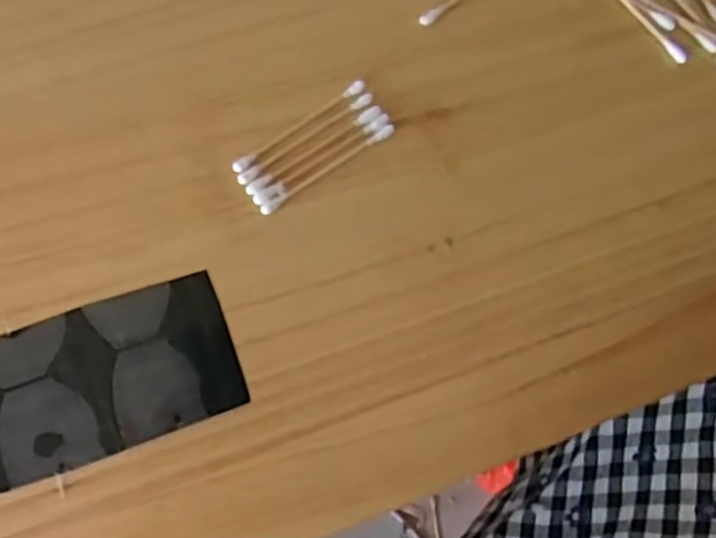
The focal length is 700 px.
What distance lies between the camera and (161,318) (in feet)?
0.960

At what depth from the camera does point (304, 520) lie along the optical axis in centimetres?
29.4

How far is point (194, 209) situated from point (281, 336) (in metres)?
0.067

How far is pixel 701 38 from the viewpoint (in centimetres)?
36.7

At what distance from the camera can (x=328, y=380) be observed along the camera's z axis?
1.002ft

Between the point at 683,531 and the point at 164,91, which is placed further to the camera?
the point at 683,531

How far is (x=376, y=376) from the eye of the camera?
1.018 feet

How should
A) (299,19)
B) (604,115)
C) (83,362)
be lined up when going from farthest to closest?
(604,115), (299,19), (83,362)

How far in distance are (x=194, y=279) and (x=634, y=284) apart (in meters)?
0.203

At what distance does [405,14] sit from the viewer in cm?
33.1

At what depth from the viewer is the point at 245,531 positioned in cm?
28.9

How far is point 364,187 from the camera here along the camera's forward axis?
318 mm

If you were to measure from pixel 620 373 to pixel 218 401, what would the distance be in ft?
0.604

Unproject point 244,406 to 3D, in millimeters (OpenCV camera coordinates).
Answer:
(-50, 59, 297)

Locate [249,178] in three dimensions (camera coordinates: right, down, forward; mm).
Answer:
(-49, -39, 305)

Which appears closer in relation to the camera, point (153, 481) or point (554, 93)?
point (153, 481)

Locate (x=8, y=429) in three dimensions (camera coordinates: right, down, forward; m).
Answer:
(-0.144, 0.066, 0.274)

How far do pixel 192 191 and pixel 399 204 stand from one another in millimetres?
93

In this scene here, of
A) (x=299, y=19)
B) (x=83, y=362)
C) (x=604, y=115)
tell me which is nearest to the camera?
(x=83, y=362)

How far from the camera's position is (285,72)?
0.315 meters

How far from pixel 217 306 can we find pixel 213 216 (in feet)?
0.129

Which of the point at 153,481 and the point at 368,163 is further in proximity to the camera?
the point at 368,163

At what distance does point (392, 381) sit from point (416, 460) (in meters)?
0.035
